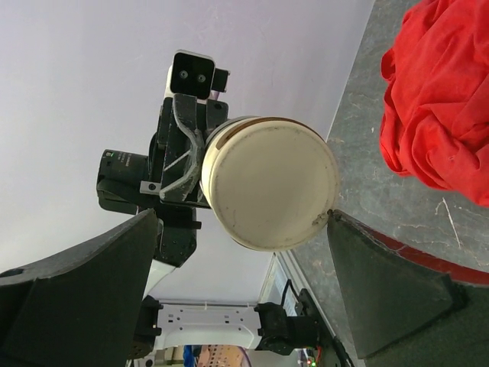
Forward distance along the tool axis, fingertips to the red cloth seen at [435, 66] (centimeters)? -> 28
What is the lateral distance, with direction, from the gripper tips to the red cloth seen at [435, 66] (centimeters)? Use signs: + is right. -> +25
